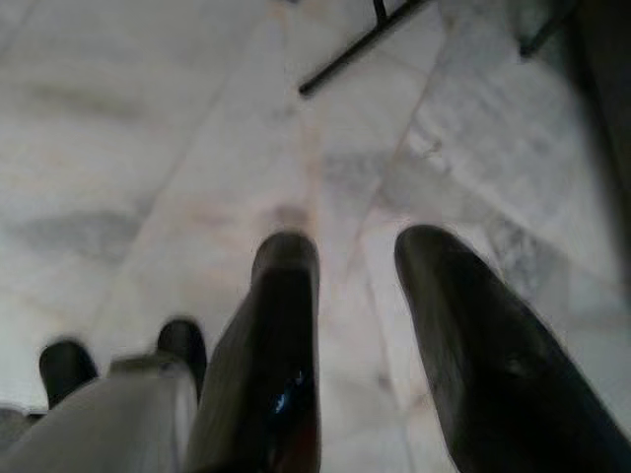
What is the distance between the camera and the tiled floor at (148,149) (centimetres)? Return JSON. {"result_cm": 62.2}
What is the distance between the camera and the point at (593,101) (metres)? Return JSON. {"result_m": 0.786}
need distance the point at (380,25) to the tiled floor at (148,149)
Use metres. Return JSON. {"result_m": 0.388}
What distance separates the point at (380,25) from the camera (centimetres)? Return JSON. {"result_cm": 52.9}
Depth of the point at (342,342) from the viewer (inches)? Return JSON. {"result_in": 25.1}
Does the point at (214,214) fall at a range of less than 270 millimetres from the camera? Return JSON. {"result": false}
